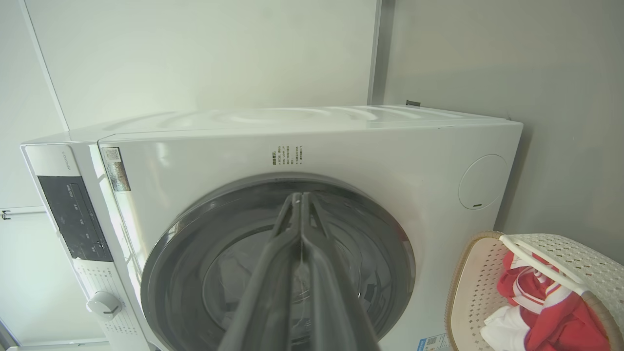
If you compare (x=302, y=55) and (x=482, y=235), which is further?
(x=302, y=55)

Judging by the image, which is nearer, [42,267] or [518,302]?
[518,302]

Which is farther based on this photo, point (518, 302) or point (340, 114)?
point (340, 114)

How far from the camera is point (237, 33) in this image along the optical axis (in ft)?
2.695

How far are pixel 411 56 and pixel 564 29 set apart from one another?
51.2 centimetres

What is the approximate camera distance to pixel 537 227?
0.449m

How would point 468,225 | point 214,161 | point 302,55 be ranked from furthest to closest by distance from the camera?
point 302,55 → point 468,225 → point 214,161

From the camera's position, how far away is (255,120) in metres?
0.494

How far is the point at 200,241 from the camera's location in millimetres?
396

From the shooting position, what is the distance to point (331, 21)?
2.806ft

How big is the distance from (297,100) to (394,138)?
64.5 cm

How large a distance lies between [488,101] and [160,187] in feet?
2.286

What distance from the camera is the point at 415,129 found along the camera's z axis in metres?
0.404

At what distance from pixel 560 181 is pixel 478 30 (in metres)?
0.401

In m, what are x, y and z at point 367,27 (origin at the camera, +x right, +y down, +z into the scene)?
(0.207, -0.622, 0.886)

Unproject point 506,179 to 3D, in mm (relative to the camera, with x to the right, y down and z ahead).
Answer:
(381, -30, 464)

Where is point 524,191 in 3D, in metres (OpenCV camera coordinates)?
(0.428, -0.006, 0.473)

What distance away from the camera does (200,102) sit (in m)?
0.889

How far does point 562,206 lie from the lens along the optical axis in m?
0.405

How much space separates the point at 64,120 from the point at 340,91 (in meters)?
1.012

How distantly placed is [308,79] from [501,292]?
875mm

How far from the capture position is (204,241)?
39.9cm

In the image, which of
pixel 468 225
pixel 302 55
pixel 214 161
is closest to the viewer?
pixel 214 161
